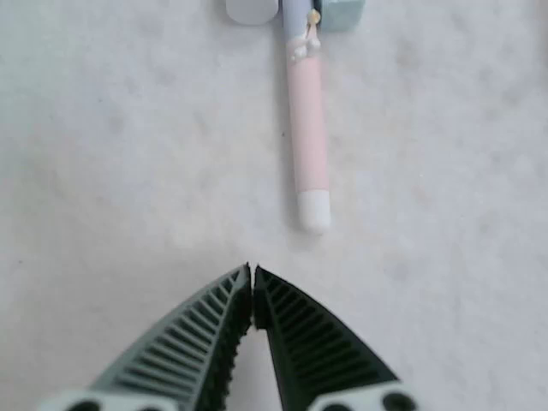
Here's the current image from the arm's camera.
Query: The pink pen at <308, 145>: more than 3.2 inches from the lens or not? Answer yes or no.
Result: yes
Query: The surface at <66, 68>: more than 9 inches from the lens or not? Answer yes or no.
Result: no
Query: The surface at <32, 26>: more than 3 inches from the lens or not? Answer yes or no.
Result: yes
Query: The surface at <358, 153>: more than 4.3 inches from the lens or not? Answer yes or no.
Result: yes
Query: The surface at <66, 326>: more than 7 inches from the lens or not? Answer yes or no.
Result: no
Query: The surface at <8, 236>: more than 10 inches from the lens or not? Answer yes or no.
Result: no
